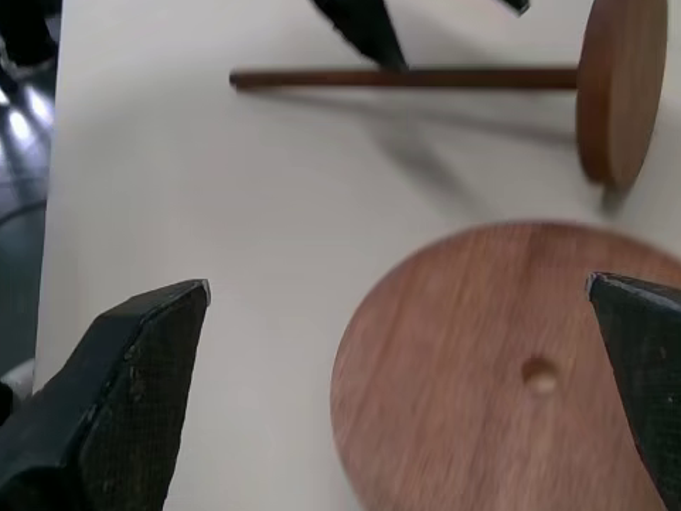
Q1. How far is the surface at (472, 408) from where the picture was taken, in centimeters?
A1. 17.8 cm.

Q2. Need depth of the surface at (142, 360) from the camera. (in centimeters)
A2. 7.2 cm.

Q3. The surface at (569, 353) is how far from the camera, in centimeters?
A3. 18.3 cm.

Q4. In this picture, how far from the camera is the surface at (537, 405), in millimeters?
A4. 174 mm.

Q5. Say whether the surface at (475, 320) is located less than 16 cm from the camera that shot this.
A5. No.

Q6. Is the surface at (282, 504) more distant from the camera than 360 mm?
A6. No.

